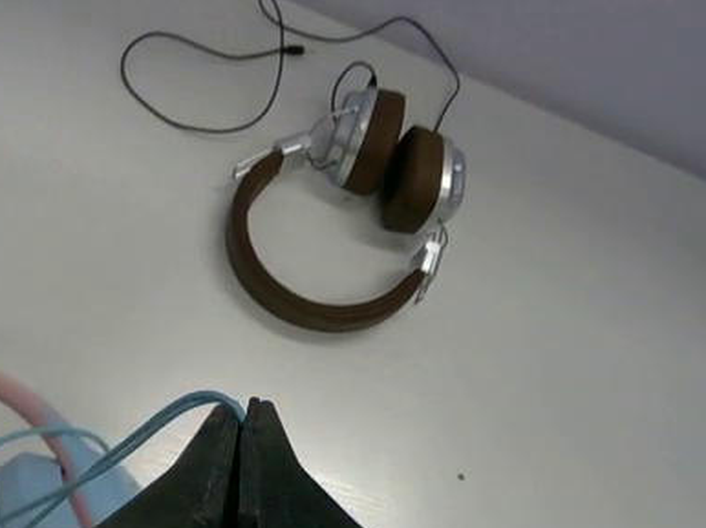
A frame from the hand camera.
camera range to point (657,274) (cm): 67
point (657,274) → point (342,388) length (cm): 33
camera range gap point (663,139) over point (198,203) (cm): 21
